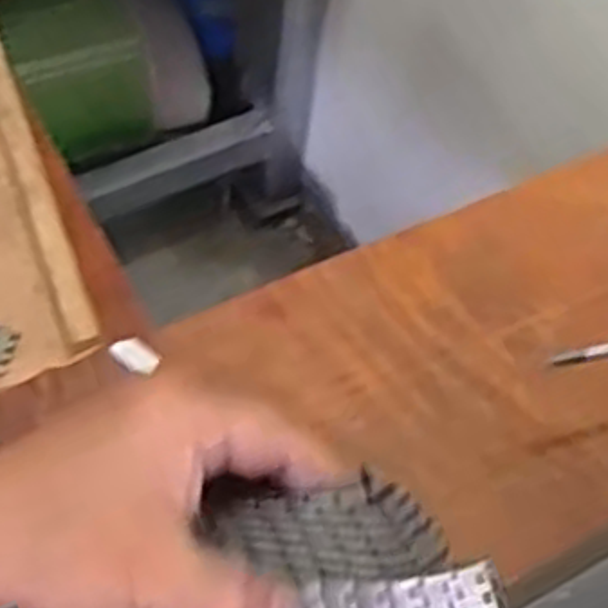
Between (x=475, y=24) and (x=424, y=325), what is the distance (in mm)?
623

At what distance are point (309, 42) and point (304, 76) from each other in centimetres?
4.8

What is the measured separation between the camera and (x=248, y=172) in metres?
1.35

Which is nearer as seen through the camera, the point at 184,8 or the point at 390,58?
the point at 390,58

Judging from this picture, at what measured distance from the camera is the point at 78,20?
1208 millimetres

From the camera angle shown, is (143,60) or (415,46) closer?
(415,46)

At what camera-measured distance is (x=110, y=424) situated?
13.32 inches

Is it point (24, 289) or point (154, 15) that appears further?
point (154, 15)

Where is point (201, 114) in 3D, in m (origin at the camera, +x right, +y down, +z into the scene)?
(-0.118, -0.217, 1.294)

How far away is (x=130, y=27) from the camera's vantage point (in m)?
1.22

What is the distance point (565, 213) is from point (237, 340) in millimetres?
166

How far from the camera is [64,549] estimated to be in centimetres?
32.4

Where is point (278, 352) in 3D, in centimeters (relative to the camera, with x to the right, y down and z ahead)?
(-1.0, 2.0, 46.7)

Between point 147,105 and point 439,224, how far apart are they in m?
0.81

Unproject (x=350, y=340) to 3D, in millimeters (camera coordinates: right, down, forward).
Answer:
(19, 15, 474)

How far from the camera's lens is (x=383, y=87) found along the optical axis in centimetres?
118.1

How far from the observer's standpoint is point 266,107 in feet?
4.21

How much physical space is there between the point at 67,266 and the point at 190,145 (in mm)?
793

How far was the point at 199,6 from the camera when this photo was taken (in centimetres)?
129.6

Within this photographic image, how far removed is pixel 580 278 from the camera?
1.661 ft

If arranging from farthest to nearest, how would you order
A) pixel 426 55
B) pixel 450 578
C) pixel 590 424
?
pixel 426 55
pixel 590 424
pixel 450 578

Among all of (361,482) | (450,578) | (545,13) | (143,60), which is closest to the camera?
(450,578)

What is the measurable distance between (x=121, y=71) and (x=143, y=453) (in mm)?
951
